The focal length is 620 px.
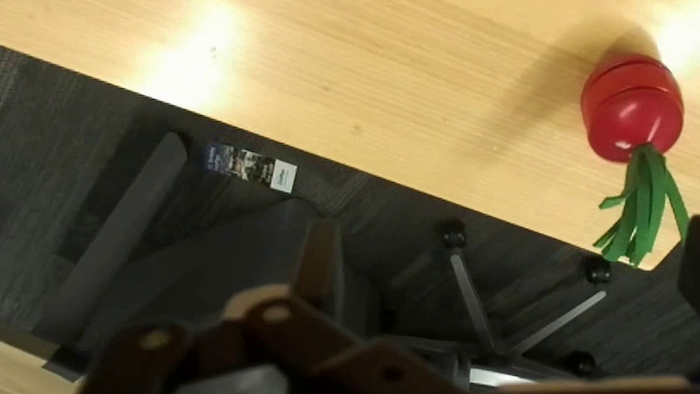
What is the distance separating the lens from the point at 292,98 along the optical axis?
406 mm

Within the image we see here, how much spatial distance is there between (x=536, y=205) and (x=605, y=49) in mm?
114

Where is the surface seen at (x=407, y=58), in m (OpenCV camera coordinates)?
(0.034, -0.082, 0.370)

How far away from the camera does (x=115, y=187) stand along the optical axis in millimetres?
1558

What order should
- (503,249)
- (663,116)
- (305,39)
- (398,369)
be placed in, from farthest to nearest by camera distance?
(503,249)
(305,39)
(663,116)
(398,369)

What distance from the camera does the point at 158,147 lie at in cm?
143.7

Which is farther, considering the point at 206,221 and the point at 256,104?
the point at 206,221

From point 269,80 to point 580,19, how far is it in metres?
0.19

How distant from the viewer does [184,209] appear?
5.069 ft

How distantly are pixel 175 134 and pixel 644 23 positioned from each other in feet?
4.06

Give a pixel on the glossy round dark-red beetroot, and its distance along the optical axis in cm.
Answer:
(634, 108), 32.5 cm

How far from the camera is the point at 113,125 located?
146.9 centimetres

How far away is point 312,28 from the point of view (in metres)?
0.37

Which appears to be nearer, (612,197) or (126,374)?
(126,374)

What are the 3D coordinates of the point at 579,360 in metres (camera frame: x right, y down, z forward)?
(0.608, 0.436, 1.579)

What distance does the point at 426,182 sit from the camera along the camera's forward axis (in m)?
0.42

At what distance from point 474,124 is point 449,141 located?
0.02 metres

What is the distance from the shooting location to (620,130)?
13.23 inches
